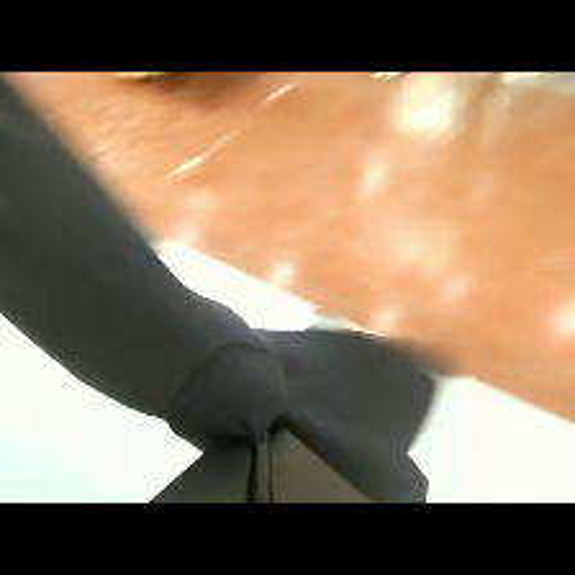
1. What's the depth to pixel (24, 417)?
approx. 33.4 in
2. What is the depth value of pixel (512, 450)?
approx. 29.2 in
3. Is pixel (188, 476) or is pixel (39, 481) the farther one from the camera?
pixel (39, 481)
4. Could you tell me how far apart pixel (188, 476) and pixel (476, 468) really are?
approx. 26.5 in
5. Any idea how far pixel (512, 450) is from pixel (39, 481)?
approx. 24.1 in
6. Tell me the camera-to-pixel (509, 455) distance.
approx. 29.1 in
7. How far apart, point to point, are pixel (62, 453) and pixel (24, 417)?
approx. 3.6 in
